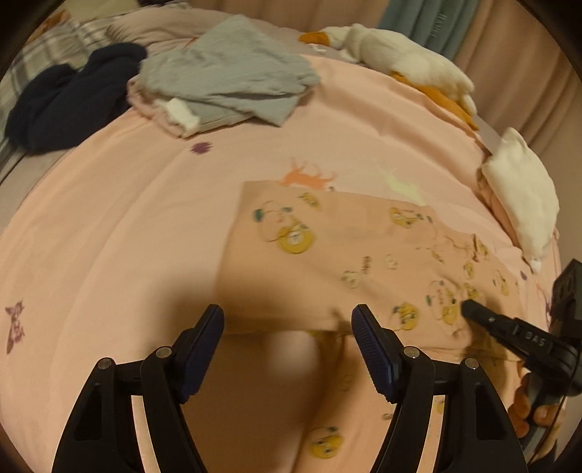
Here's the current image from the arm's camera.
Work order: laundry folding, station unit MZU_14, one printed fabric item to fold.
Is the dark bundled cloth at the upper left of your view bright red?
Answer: No, it's dark navy.
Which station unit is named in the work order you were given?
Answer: MZU_14
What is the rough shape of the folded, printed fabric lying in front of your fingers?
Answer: Roughly rectangular
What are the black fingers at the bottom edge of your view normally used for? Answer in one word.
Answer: Gripping
Which one is more in the foreground, point (310, 70) or the pink sheet seen at (128, 218)?
Answer: pink sheet seen at (128, 218)
I'd like the distance from the camera to point (456, 293). Answer in cm. Leave out the unit.
Answer: 18.3
Judging by depth only, is the grey cloth seen at (225, 72) nearer to the viewer than the pink garment seen at (338, 255)? (yes/no)
Answer: no
